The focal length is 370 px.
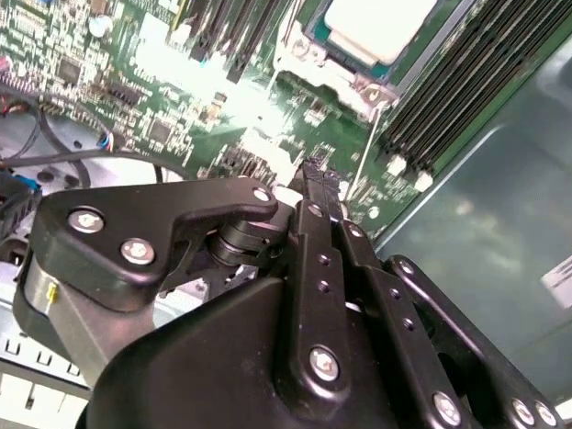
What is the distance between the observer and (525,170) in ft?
0.57

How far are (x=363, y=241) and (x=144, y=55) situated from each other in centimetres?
16.1

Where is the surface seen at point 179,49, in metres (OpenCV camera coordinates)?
(-0.058, -0.090, 0.196)

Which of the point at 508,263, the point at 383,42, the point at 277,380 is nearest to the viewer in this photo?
the point at 277,380

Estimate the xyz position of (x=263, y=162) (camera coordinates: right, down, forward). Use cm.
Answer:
(-1.5, -3.3, 23.2)

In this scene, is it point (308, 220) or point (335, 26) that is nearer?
point (308, 220)

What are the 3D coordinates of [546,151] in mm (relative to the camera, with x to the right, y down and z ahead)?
(121, -29, 167)

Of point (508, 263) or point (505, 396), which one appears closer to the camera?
point (505, 396)

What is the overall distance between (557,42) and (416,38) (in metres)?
0.07

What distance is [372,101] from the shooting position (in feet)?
0.67

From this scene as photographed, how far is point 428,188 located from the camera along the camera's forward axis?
23.6 cm

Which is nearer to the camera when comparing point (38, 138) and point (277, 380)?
point (277, 380)

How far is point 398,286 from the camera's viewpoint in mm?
99

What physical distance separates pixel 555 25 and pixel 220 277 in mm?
204

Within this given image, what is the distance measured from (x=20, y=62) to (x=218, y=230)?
186 mm

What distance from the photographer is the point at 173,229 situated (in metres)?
0.08

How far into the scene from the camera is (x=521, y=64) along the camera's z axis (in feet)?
0.63

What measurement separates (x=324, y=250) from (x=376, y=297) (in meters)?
0.02

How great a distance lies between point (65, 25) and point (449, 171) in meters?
0.23

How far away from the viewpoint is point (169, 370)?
5.6 centimetres

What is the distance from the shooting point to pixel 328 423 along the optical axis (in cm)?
6.1

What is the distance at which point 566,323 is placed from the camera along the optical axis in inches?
5.01

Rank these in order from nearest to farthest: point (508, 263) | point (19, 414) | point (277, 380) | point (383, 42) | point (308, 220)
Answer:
point (277, 380), point (308, 220), point (508, 263), point (383, 42), point (19, 414)
